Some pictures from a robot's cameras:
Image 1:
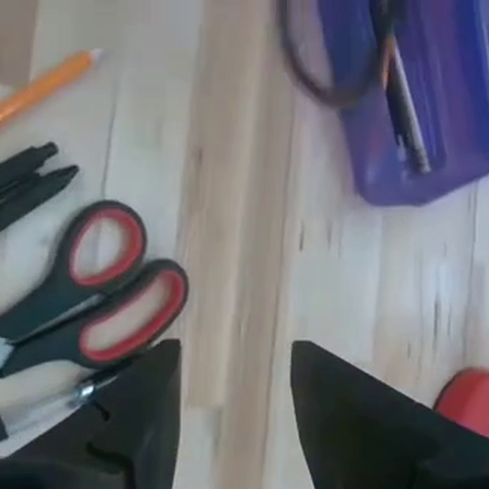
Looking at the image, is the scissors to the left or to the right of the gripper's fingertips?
left

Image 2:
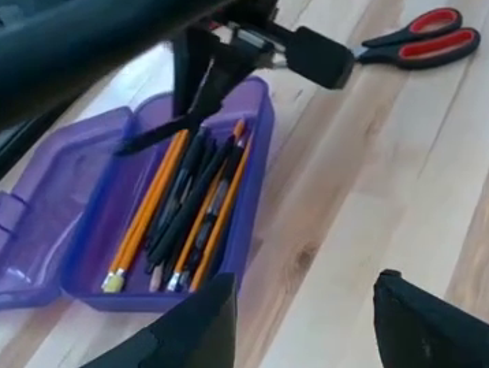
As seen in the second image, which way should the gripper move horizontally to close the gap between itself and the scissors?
right

